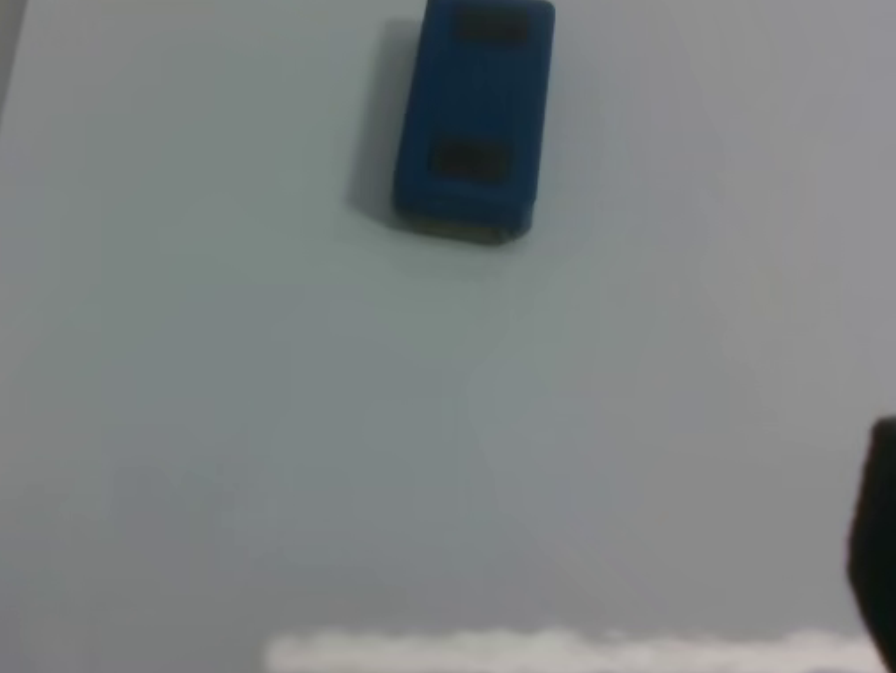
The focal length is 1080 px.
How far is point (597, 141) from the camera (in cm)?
45.2
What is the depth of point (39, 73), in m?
0.472
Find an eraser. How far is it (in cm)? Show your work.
Pixel: (472, 110)
Endpoints: (407, 107), (541, 125)
Size in the image = √((541 − 407)² + (125 − 107)²) = 135 px
True size ≈ 5.3 cm
Distance from the camera = focal length × true size / size in the image = 1080 × 5.3 / 135 = 42.4 cm
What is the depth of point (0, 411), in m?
0.403
